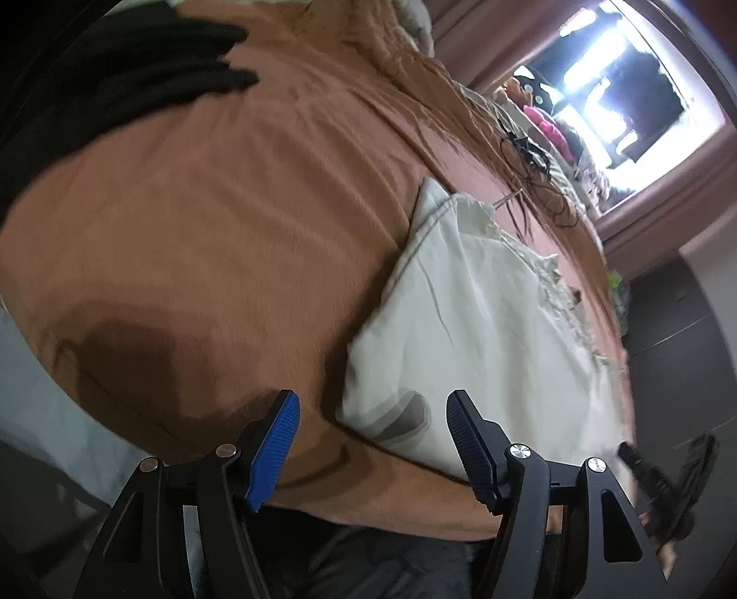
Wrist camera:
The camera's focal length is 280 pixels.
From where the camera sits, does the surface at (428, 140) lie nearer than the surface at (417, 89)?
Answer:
Yes.
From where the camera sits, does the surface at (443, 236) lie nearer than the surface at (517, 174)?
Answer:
Yes.
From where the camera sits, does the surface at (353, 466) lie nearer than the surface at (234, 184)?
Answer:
Yes.
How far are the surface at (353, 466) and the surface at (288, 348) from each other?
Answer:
7.2 cm.
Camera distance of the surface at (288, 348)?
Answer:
14.6 cm.
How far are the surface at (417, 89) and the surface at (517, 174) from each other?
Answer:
40.0 cm.
